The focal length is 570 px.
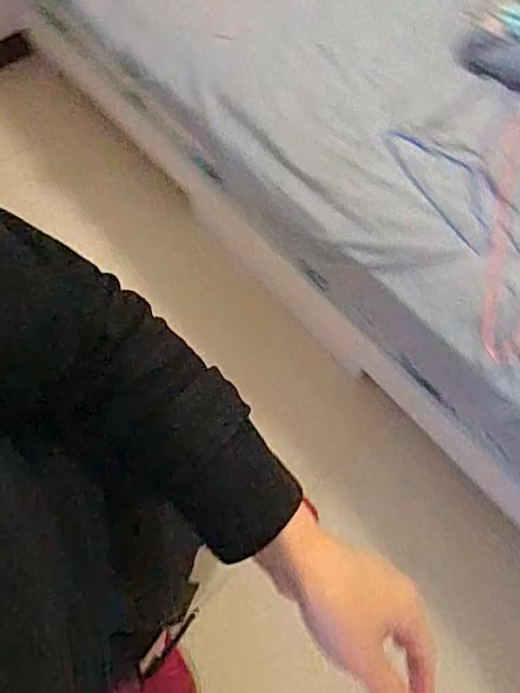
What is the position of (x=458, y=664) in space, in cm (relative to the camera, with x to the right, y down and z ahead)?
(36.4, 54.5, 117.3)

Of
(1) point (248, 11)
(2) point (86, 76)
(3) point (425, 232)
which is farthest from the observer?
(2) point (86, 76)

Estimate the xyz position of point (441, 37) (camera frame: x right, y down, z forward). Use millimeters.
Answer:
(389, -654, 1083)

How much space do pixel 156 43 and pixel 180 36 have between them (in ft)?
0.187

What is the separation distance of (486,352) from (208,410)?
0.624m

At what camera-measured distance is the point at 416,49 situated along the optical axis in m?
1.090

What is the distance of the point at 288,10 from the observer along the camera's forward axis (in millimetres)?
1113

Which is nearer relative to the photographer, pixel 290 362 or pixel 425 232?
pixel 425 232

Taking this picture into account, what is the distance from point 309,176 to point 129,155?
23.34 inches

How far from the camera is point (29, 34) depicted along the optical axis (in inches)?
58.95

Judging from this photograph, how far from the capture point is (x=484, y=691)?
1.145 metres

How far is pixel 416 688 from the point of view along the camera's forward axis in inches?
15.47

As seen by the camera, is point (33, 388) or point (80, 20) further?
point (80, 20)

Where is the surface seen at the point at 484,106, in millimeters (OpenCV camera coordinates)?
(427, -450, 985)

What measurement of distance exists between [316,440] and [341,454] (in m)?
0.067

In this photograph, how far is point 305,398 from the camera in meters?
1.415

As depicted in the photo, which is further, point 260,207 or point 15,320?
point 260,207

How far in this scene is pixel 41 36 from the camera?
148.9 cm

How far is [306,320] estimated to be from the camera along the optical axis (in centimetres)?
138.1

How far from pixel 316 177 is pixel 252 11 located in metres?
0.427

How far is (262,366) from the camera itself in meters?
1.464

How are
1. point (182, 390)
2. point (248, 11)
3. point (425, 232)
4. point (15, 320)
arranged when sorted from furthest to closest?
point (248, 11) > point (425, 232) > point (182, 390) > point (15, 320)

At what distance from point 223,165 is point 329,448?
0.682m
